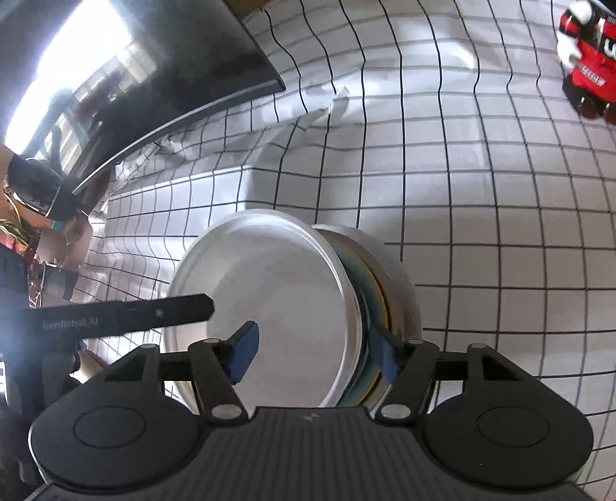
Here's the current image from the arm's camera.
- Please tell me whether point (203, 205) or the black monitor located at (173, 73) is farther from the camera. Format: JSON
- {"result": "point (203, 205)"}
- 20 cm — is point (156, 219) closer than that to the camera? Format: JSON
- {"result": false}
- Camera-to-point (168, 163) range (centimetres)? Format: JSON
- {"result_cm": 46.5}
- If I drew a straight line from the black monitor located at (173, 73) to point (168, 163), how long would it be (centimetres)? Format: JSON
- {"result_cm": 23.0}
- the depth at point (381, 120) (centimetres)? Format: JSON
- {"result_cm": 31.5}
